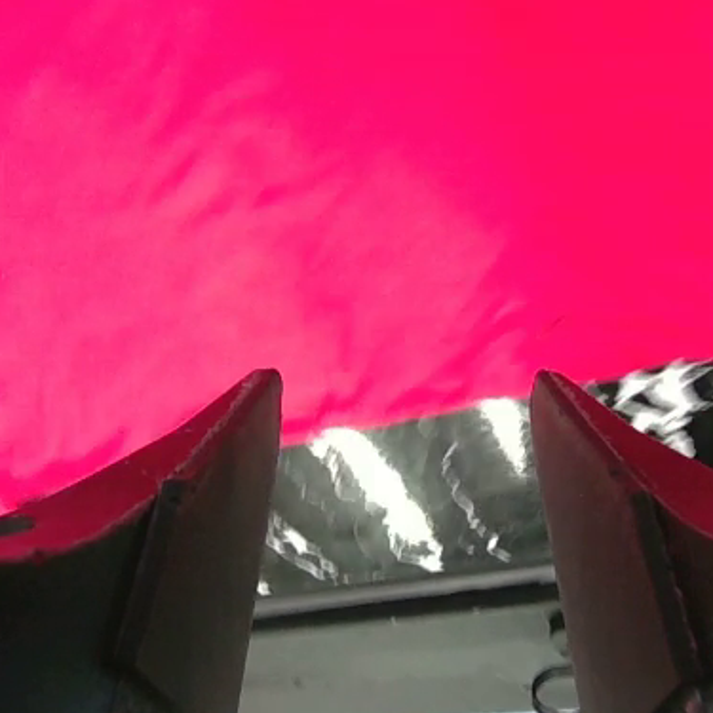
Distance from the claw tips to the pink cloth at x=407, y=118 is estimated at 9.8 cm.
